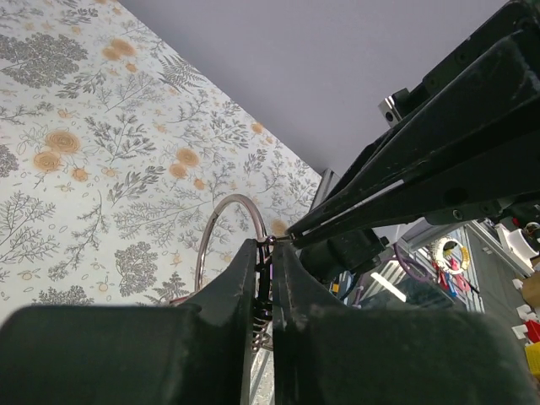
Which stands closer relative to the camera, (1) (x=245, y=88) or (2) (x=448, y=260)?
(1) (x=245, y=88)

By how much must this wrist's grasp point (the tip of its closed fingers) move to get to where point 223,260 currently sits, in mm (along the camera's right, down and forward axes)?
(-68, 60, 334)

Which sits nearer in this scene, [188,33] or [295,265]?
[295,265]

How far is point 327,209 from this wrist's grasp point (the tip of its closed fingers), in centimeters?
3.5

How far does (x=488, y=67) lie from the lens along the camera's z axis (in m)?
0.11

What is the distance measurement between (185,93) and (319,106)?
0.965 ft

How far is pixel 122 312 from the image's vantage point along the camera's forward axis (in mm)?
33

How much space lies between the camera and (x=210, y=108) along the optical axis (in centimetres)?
67.3

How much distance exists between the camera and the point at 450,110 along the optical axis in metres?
0.12

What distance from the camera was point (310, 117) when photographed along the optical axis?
2.496 feet

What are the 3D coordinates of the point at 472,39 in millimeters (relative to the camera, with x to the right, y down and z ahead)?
(74, -62, 120)

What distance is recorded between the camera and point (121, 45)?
24.21 inches

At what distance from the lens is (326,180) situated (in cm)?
78.5

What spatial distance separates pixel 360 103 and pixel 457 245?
52.9 centimetres

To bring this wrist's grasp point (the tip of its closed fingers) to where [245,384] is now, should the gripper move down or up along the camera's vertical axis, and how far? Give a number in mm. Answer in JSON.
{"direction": "down", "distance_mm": 17}

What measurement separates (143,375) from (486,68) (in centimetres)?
12.8

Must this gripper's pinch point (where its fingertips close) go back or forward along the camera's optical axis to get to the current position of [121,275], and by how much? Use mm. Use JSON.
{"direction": "forward", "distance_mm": 236}

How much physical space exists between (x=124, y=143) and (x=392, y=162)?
0.46 m

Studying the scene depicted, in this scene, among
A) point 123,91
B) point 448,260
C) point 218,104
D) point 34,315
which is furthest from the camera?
point 448,260

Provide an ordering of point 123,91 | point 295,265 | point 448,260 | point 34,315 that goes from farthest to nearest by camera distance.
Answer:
1. point 448,260
2. point 123,91
3. point 295,265
4. point 34,315

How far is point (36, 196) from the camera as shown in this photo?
0.38 metres

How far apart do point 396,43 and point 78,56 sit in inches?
22.41

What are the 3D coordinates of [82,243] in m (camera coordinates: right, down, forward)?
(-0.221, 0.042, 0.378)

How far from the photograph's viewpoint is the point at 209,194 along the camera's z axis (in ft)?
1.77

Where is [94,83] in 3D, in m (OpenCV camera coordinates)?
(-0.287, -0.198, 0.523)

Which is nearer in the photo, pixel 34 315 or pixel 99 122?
pixel 34 315

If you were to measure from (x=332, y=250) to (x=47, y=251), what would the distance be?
14.97 inches
